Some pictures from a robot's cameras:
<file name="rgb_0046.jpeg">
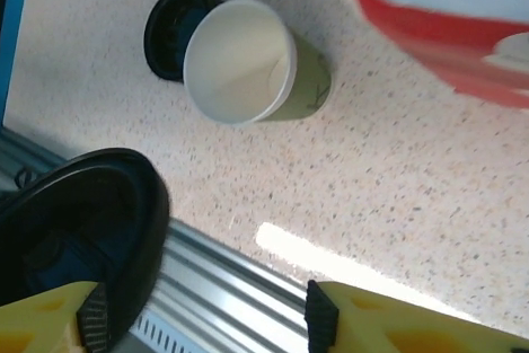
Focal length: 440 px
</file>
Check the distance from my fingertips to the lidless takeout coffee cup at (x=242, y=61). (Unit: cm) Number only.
29.6
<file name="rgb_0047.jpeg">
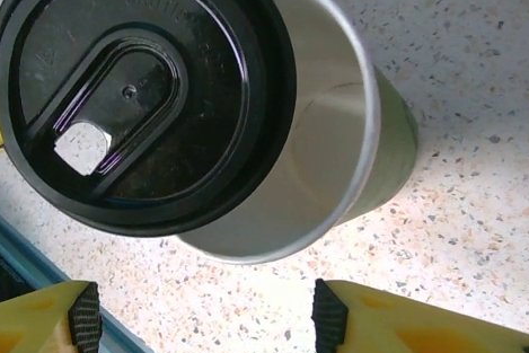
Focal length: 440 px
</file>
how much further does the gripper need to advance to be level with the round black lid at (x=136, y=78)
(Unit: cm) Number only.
4.1
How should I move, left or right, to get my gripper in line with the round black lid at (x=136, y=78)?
left
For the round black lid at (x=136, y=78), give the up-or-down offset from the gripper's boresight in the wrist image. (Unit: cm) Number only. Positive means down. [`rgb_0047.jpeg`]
-3.6
